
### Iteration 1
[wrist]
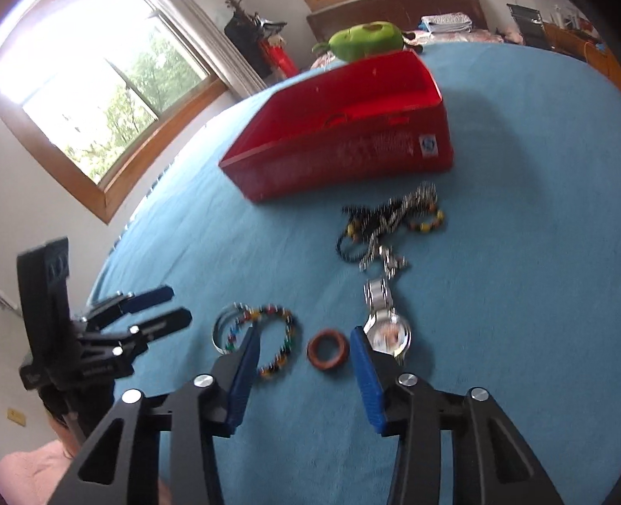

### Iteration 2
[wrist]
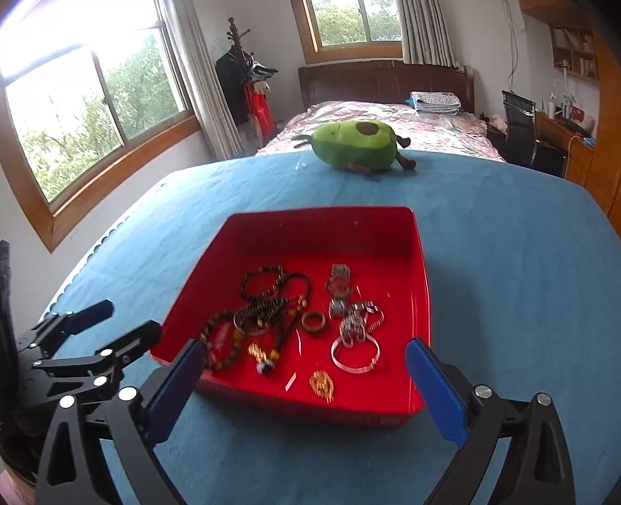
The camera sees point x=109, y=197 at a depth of 1120 millimeters.
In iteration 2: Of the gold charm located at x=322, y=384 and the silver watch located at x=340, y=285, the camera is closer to the gold charm.
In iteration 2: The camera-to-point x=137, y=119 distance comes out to 1277 millimeters.
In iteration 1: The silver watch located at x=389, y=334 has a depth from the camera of 138 millimeters.
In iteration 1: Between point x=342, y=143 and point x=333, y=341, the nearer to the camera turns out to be point x=333, y=341.
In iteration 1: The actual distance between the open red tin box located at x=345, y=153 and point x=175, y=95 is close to 1994 millimeters.
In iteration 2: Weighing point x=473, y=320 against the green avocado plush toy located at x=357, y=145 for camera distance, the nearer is point x=473, y=320.
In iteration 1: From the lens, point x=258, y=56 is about 1818 millimeters away.
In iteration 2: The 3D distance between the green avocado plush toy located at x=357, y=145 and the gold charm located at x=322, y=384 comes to 423 millimeters.
